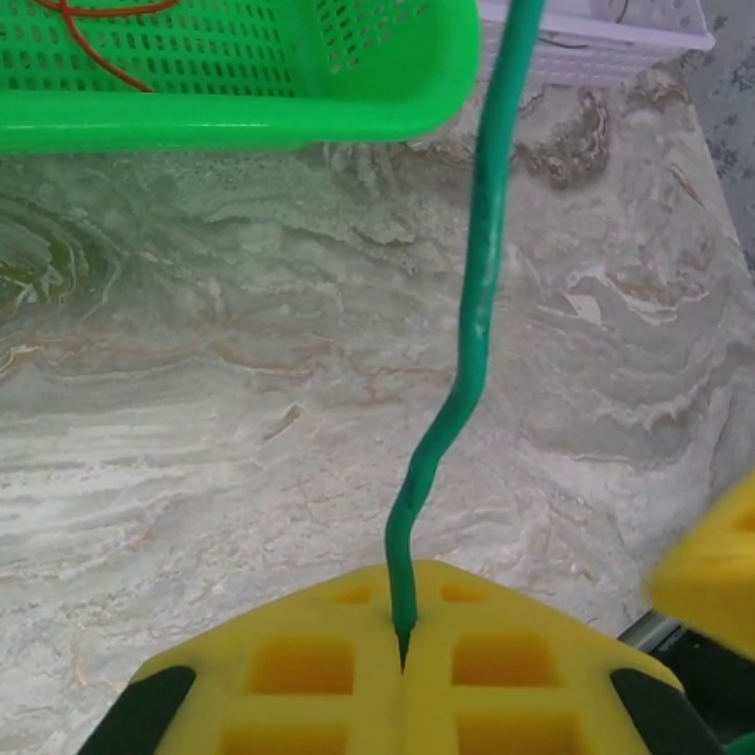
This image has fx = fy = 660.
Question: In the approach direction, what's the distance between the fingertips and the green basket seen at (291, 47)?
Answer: It's 0.319 metres.

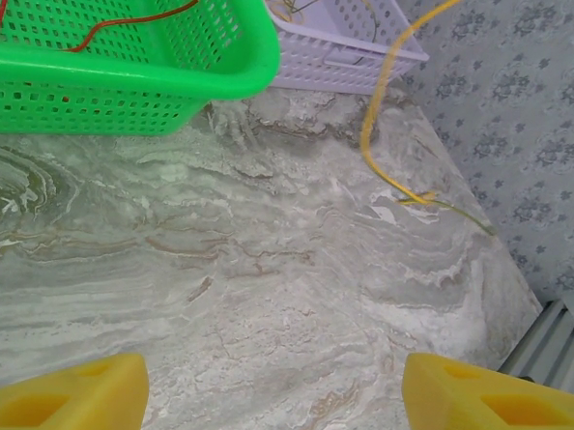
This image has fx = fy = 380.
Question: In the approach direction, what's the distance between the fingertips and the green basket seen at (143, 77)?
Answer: It's 0.125 metres.

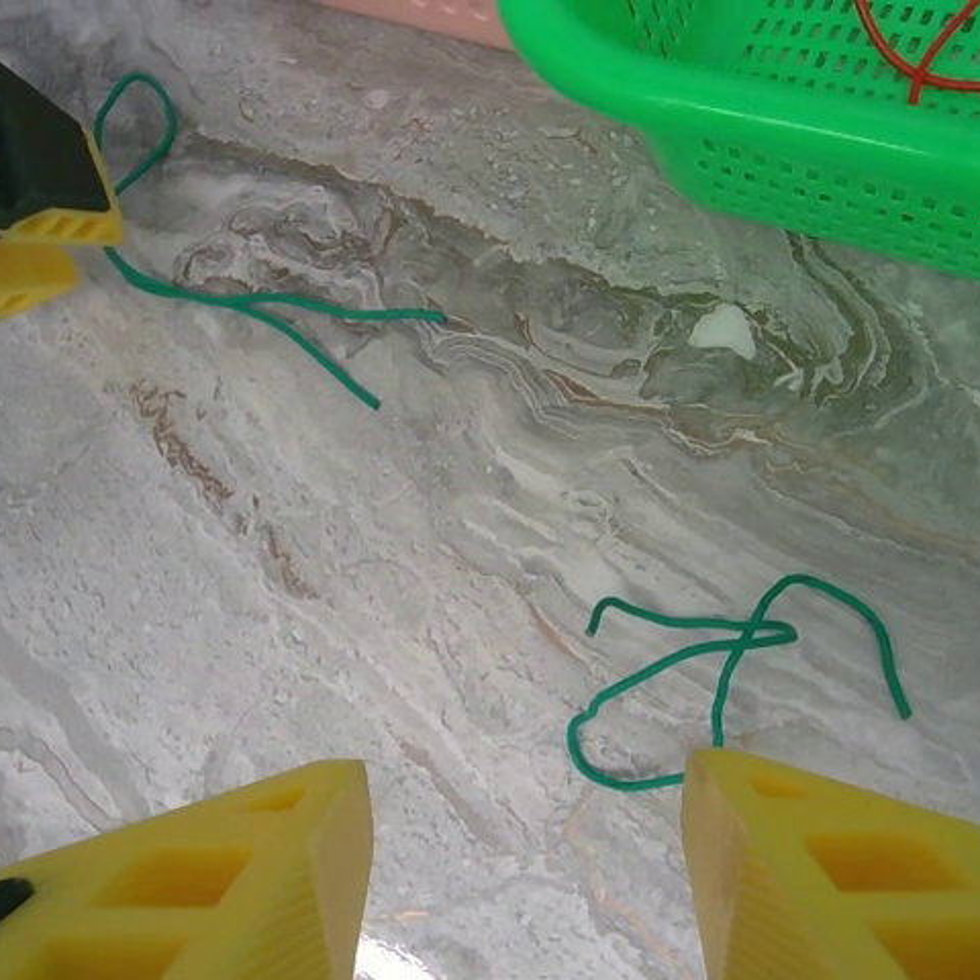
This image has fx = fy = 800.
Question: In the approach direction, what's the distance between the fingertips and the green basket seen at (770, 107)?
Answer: It's 0.117 metres.

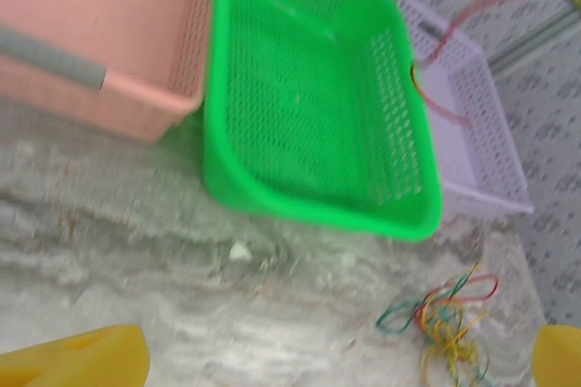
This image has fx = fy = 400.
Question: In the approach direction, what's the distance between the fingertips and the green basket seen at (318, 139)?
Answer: It's 0.396 metres.

